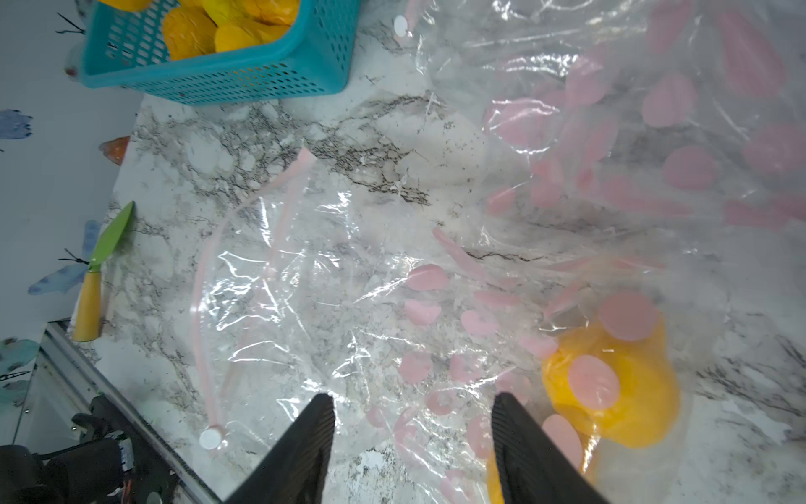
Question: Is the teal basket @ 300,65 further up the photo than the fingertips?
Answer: Yes.

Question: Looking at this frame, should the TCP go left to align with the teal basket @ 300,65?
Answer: Yes

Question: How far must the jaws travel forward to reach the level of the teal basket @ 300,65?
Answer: Estimated 0.236 meters.

